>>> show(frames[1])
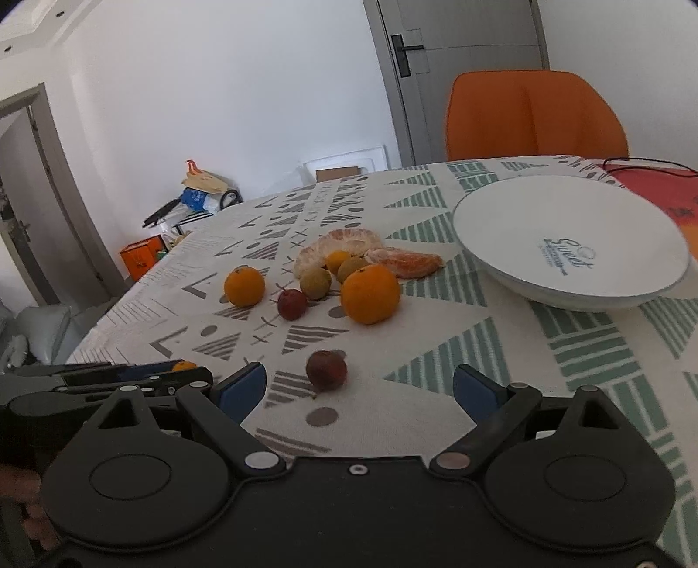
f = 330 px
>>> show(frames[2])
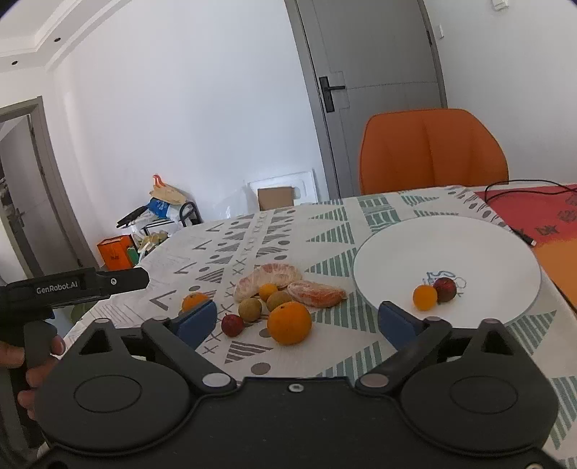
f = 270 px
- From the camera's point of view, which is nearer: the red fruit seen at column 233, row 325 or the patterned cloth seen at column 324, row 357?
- The patterned cloth.
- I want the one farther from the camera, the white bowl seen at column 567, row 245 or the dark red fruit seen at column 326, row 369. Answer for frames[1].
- The white bowl.
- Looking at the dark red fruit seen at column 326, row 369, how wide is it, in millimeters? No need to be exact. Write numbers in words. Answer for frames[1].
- Twenty-five millimetres.
